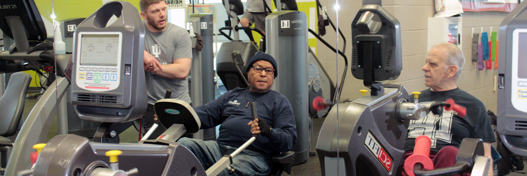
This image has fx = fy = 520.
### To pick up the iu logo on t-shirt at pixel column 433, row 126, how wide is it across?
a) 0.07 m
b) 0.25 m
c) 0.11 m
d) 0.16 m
b) 0.25 m

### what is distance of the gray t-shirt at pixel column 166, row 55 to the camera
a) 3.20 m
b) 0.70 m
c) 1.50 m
a) 3.20 m

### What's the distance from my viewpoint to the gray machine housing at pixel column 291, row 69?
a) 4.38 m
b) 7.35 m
a) 4.38 m

